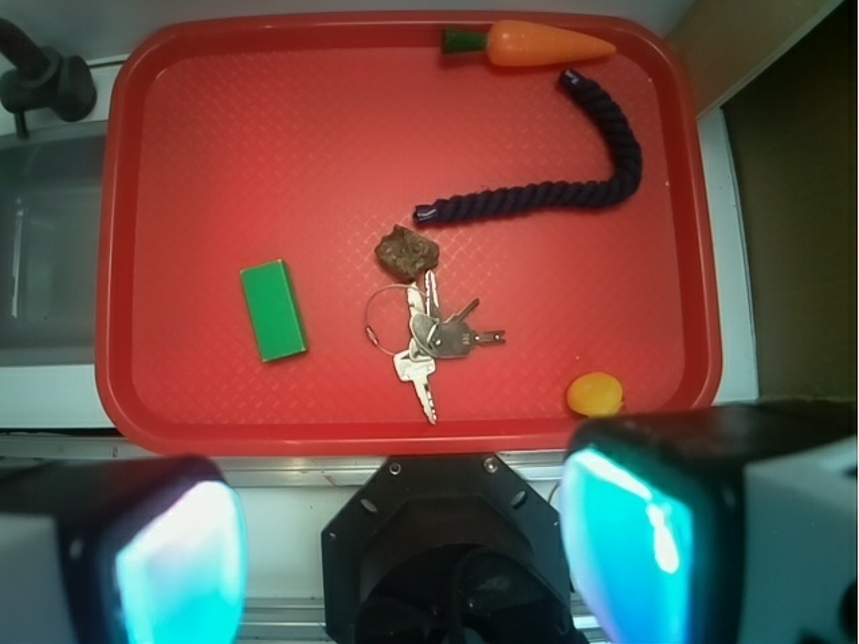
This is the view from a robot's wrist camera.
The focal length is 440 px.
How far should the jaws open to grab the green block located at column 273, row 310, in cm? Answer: 3.3
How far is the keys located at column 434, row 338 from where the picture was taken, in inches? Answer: 11.8
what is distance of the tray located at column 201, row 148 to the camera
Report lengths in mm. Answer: 313
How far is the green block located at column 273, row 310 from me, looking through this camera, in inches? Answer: 11.7
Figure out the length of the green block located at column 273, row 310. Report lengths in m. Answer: 0.066
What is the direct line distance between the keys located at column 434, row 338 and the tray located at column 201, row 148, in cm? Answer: 21.7
